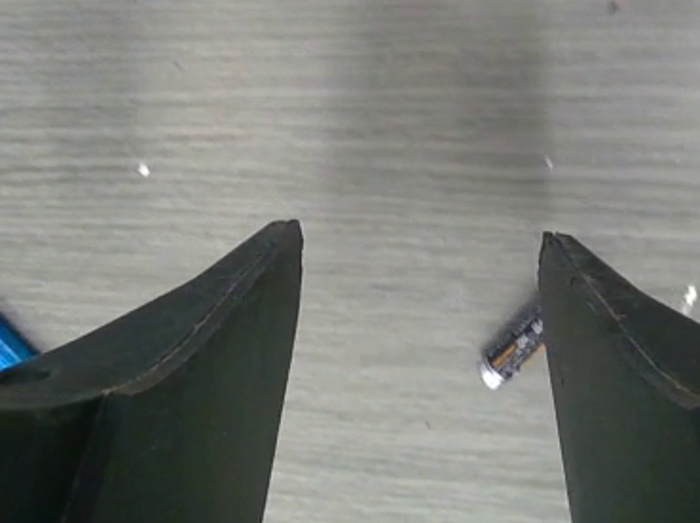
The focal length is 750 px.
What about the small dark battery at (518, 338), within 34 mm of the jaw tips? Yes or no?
No
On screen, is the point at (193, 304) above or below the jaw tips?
Below
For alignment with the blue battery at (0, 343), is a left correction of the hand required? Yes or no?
Yes
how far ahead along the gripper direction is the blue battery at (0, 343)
Around 22 mm
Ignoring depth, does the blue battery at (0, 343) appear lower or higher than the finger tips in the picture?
Lower
